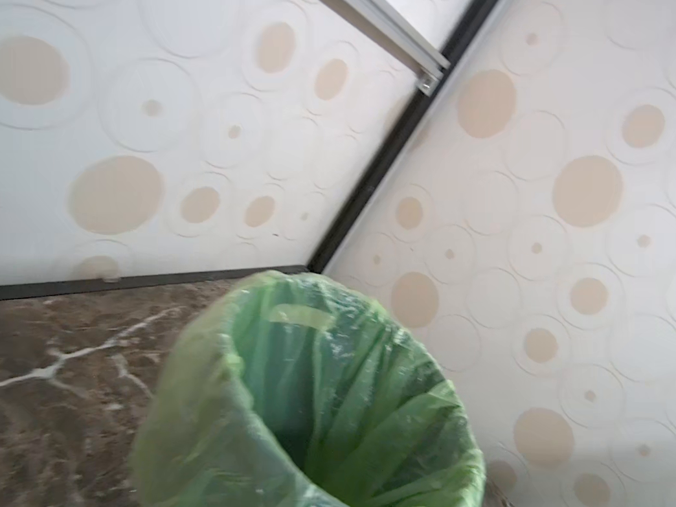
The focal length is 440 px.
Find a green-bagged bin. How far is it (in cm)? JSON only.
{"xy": [352, 458], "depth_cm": 38.8}
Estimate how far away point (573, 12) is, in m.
0.679
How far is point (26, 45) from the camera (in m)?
0.361
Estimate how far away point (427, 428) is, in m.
0.353
